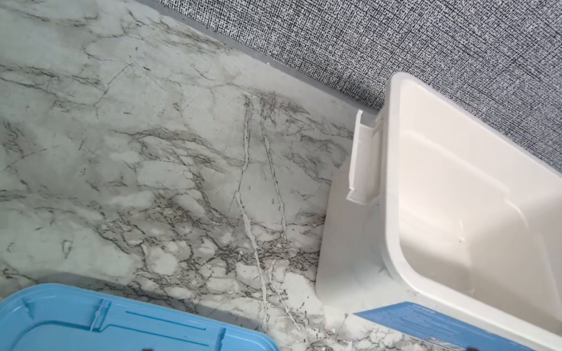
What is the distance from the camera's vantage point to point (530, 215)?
41.9 centimetres

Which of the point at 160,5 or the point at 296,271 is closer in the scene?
the point at 296,271

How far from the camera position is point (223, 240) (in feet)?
1.146

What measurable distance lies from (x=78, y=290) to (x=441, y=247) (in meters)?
0.484

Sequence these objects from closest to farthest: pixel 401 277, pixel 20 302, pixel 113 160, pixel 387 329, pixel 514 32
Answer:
pixel 401 277
pixel 20 302
pixel 113 160
pixel 387 329
pixel 514 32

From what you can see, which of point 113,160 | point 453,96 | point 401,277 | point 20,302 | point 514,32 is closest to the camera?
point 401,277

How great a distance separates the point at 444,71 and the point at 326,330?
47.3 cm

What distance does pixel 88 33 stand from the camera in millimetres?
413

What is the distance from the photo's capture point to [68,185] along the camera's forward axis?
1.045ft

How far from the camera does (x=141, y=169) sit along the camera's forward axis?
0.354 meters

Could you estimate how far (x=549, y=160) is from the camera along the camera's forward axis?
66.3 centimetres

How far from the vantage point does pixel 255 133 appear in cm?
44.0

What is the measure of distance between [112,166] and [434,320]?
1.215ft

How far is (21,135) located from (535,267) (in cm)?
62.9

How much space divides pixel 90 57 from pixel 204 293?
0.985 ft

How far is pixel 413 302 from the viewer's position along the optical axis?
0.260 meters

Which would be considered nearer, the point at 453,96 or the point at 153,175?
the point at 153,175

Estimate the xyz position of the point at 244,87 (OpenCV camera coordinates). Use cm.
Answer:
(-5.2, -12.2, 47.4)

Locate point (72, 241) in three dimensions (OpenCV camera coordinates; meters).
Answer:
(-0.192, 0.058, 0.296)

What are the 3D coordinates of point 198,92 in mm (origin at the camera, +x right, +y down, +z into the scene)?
(-111, -105, 436)

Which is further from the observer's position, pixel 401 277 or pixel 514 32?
pixel 514 32

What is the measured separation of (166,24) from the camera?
47.3cm

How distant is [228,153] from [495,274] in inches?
16.98
